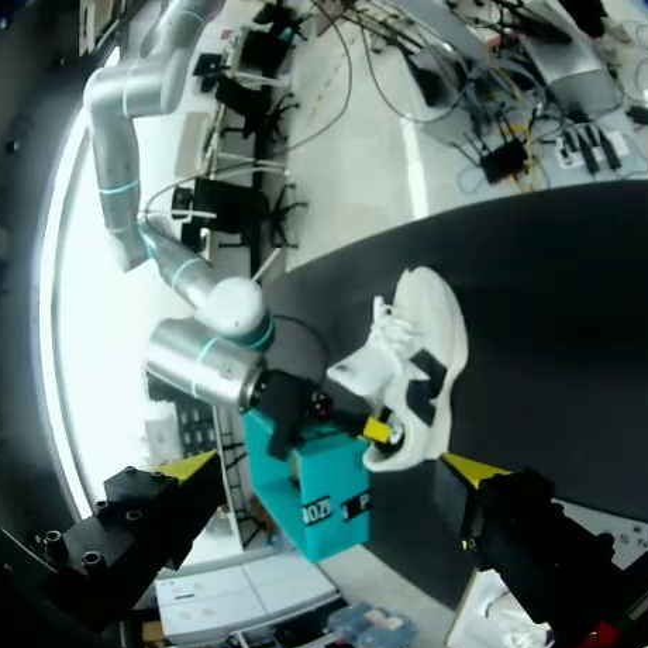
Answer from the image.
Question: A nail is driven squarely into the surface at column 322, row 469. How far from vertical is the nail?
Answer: 88 deg

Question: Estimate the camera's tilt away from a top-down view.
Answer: 60 deg

